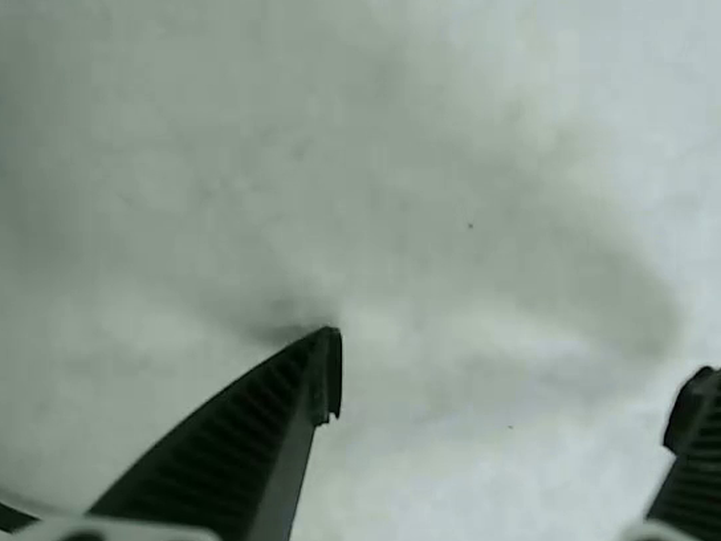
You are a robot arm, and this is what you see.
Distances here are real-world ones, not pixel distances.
The distance of pixel (684,81) from pixel (663,133) is about 0.4 in.
Comparing how far pixel (656,363) and pixel (684,81) are from the camera, the farther is pixel (656,363).
Along the camera's viewing axis, pixel (371,341) is 5.2 in out.
Out of pixel (663,133) and pixel (31,401), closest to the camera is pixel (663,133).
The z-distance from the camera to pixel (21,4) is 4.1 in.
Pixel (565,40) lies at roughly 4.1 in from the camera.
